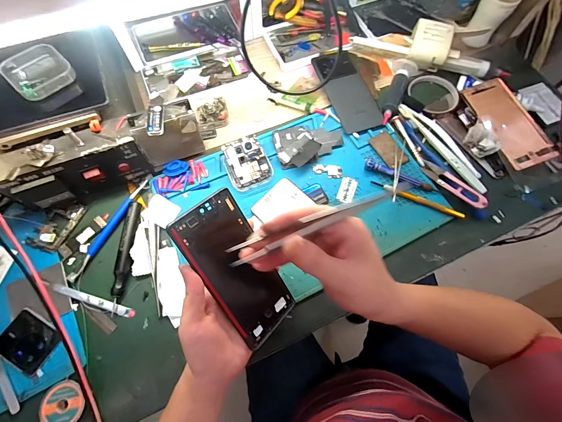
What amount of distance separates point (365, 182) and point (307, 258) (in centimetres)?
24.7

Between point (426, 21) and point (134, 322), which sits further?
point (426, 21)

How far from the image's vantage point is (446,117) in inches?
19.25

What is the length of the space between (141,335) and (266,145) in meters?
0.309

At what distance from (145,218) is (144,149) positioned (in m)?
0.093

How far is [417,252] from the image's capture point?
39.3cm

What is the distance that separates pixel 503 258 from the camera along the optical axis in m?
1.441

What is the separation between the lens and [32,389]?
0.320 metres

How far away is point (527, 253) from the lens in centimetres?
133.8

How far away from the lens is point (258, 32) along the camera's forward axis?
1.732 feet

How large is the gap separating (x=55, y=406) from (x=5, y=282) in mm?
168

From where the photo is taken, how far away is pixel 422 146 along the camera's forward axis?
1.486 feet

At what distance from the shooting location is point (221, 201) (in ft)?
0.954

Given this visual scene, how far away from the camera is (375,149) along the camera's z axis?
45.4 cm

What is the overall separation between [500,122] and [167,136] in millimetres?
504

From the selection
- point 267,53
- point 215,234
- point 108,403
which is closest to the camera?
point 215,234

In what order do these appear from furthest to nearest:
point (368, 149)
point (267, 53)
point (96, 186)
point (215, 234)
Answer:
point (267, 53) > point (368, 149) > point (96, 186) > point (215, 234)

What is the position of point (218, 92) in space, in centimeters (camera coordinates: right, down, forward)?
(-10.6, -19.9, 48.0)

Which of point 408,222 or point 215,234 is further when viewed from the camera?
point 408,222

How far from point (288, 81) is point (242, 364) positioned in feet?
1.460

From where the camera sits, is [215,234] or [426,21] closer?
[215,234]

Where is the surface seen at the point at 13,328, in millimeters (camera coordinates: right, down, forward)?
(-322, 141, 342)

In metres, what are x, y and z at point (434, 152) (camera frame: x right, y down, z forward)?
(0.240, -0.091, 0.446)
